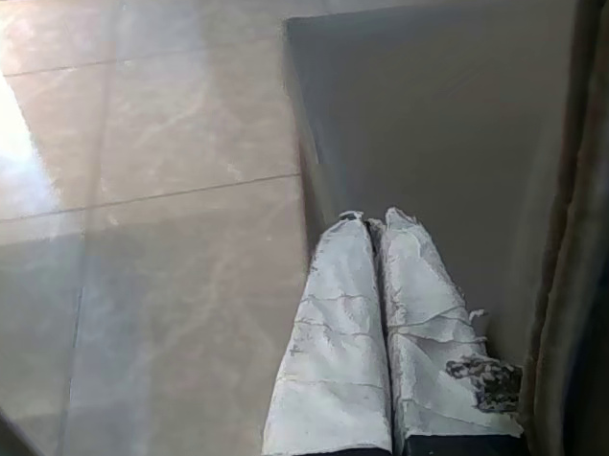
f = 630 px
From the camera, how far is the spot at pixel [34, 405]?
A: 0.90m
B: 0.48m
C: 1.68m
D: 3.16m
A
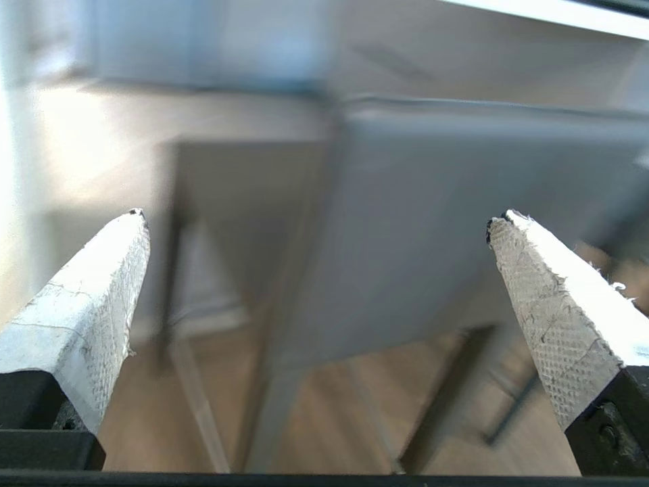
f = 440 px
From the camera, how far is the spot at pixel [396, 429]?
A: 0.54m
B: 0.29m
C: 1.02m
C
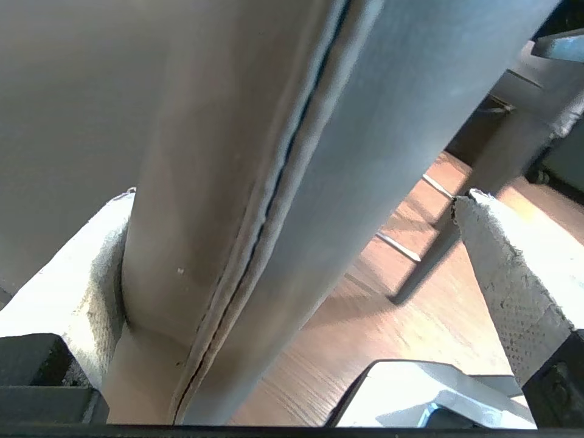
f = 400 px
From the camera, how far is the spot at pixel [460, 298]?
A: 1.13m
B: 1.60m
A
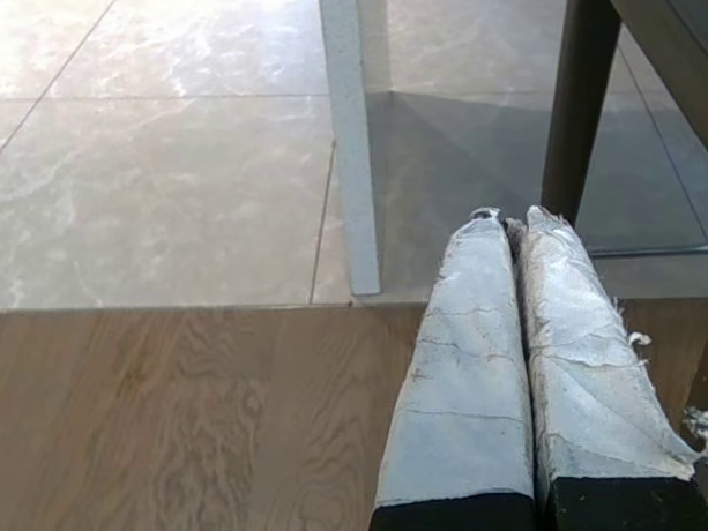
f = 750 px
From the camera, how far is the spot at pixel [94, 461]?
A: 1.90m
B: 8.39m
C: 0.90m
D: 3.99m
C
